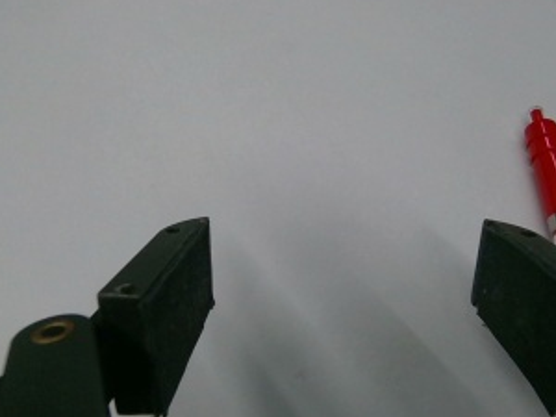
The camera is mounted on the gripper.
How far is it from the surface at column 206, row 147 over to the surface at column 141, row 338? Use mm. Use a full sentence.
As the crow flies, the surface at column 206, row 147 to the surface at column 141, row 338 is 110mm.
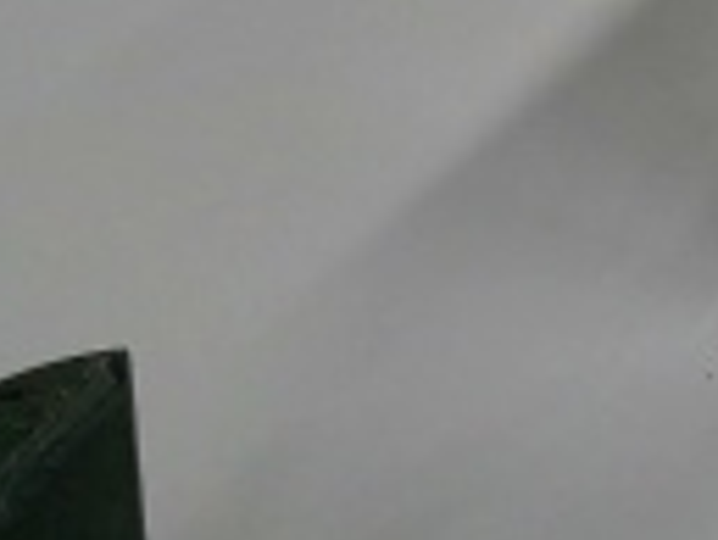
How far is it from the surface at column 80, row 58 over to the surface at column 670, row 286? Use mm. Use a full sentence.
As the crow flies, the surface at column 80, row 58 to the surface at column 670, row 286 is 126mm.
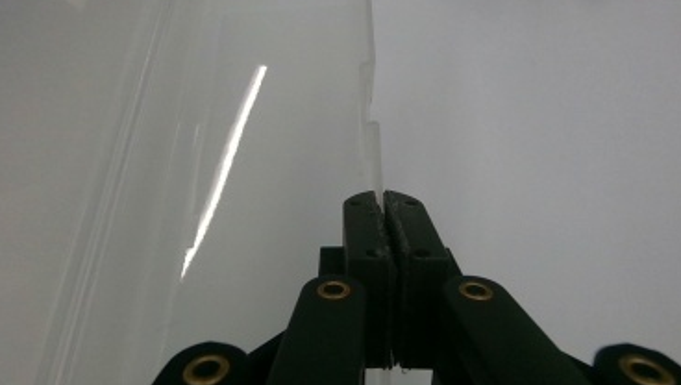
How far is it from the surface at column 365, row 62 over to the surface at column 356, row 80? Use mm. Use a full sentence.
As the crow flies, the surface at column 365, row 62 to the surface at column 356, row 80 is 13mm.
